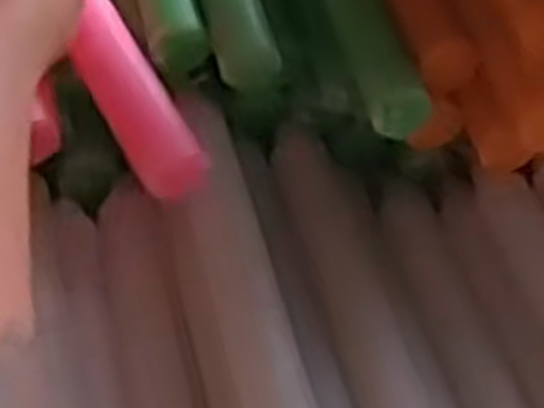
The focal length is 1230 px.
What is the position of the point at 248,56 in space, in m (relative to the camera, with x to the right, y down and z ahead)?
(-0.009, -0.055, 0.470)

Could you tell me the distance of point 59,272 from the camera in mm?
451

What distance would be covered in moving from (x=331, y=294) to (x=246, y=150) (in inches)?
3.00

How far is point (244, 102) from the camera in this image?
503 millimetres

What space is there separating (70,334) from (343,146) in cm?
13.6

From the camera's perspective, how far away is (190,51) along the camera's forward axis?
0.481m

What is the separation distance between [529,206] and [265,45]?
11.6 cm

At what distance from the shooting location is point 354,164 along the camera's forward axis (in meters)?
0.501

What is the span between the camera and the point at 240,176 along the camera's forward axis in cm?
46.3

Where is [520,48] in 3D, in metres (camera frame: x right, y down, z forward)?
(0.088, -0.055, 0.432)

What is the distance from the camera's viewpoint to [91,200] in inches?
19.40

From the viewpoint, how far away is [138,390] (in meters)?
0.425

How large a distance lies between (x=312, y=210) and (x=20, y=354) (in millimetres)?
168

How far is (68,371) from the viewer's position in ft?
1.393

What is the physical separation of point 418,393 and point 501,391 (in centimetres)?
3.2

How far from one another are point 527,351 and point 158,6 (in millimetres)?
197

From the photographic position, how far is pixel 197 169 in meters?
0.439

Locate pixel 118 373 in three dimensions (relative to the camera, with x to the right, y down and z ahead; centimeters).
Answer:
(-4.9, 5.5, 42.9)
